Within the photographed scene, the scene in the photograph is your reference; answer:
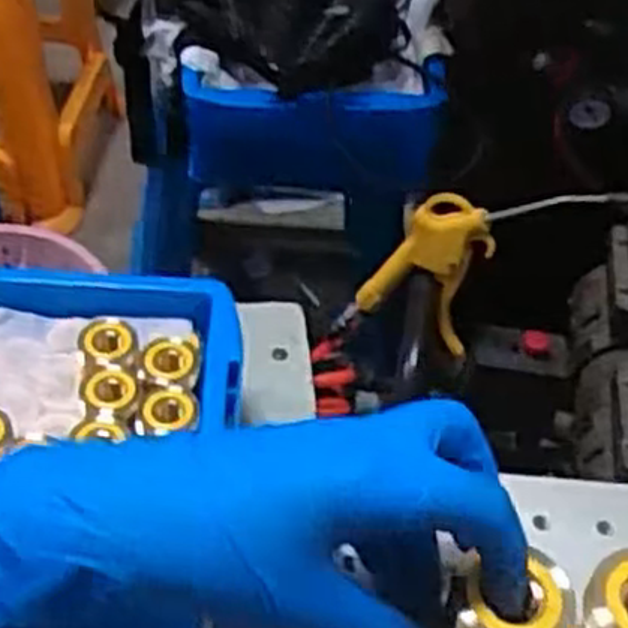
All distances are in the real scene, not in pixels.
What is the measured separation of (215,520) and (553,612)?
11.9cm

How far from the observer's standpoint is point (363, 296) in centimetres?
86.2

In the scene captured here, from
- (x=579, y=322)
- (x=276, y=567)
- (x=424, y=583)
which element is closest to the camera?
(x=276, y=567)

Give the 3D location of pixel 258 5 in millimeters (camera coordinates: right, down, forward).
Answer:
(-54, -300, 991)

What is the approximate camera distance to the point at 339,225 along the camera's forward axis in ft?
5.499

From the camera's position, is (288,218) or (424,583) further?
(288,218)

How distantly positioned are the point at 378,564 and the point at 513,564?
0.187 feet

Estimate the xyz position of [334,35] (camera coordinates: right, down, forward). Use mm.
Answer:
(20, -267, 980)

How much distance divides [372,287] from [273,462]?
52.9 cm

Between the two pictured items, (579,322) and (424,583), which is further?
(579,322)

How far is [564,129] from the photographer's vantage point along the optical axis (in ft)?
3.130

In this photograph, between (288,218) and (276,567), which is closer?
(276,567)

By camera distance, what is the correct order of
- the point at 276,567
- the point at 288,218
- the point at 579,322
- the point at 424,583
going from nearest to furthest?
the point at 276,567 < the point at 424,583 < the point at 579,322 < the point at 288,218

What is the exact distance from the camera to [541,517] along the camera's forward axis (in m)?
0.422

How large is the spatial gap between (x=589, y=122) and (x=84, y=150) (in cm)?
110.5

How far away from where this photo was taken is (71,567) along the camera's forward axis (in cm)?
31.9

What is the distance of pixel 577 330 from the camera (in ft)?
3.094

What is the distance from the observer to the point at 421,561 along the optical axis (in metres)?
0.390

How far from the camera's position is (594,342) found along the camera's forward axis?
2.999ft

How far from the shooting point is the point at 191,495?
326mm

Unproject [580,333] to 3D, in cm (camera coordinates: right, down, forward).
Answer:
(23.7, 1.6, 93.8)

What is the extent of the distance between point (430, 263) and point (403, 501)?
0.496m
